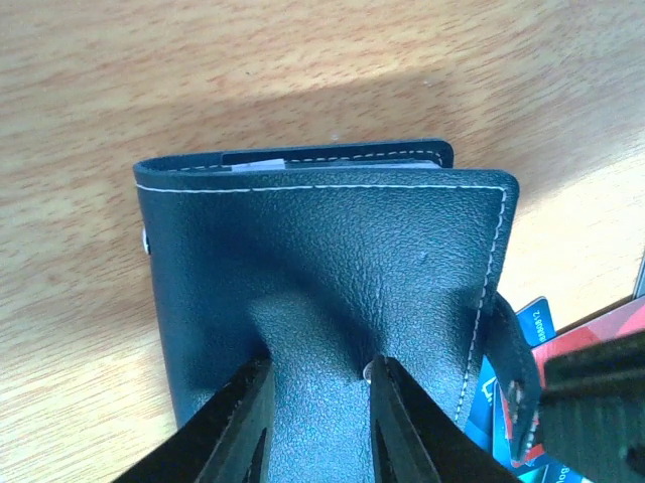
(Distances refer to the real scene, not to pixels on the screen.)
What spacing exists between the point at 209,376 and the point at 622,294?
157mm

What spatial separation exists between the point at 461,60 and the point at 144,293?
0.311 feet

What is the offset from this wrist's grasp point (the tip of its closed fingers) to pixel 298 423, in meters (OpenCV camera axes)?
(-0.006, 0.013, 0.004)

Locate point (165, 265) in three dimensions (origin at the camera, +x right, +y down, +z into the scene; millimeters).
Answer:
(-31, 5, 79)

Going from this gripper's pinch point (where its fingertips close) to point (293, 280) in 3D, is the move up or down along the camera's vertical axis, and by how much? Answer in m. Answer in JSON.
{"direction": "up", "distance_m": 0.025}

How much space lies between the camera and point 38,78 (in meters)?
0.072

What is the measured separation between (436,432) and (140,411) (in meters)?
0.082

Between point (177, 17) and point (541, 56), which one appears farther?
point (541, 56)

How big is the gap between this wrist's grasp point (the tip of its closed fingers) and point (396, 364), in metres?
0.020

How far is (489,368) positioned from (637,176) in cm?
8.2

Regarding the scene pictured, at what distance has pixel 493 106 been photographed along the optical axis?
104 mm

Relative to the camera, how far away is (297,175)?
75mm

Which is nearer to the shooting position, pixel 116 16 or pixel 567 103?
pixel 116 16

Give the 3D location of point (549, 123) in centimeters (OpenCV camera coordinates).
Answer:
(6.6, -3.3, 11.1)

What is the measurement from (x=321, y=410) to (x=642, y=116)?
13.0 cm

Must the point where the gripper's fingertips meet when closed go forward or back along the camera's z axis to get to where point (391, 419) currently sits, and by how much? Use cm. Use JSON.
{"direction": "back", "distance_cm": 2.3}

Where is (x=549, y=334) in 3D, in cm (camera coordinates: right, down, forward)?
(8.7, 3.6, 14.7)

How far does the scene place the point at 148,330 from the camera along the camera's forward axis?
0.318 feet

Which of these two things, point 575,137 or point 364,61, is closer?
point 364,61

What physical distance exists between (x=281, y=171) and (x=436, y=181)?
32 millimetres

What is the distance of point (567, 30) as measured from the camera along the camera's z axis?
0.102 m

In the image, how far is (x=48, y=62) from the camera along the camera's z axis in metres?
0.071

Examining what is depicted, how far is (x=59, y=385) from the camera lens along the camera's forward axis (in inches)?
3.75

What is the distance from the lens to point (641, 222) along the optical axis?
0.461 ft

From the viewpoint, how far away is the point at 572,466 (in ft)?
0.269
